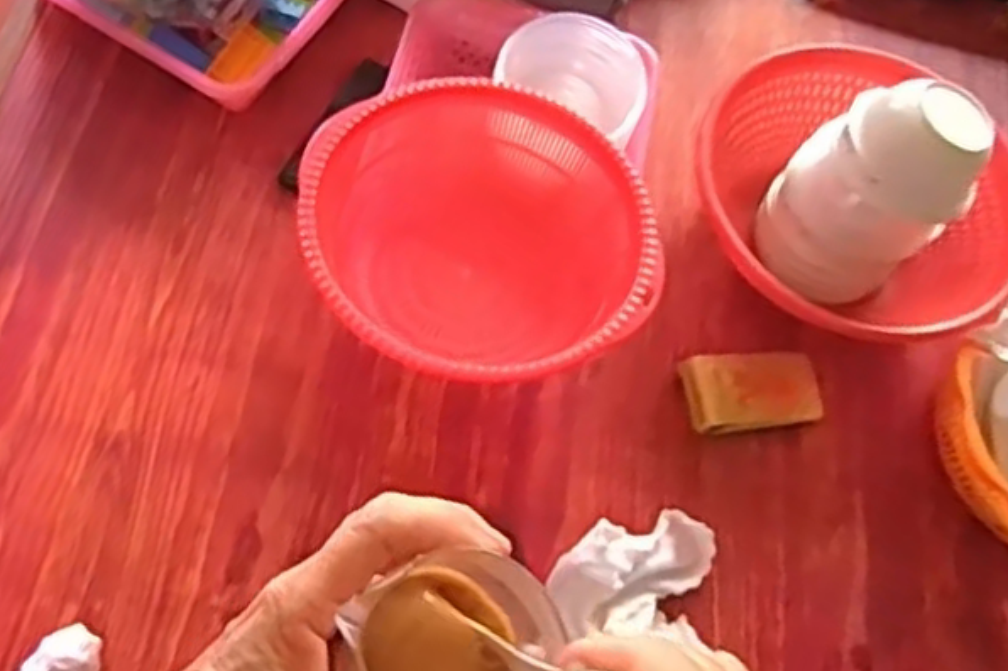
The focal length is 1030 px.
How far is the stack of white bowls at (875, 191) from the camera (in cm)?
79.7
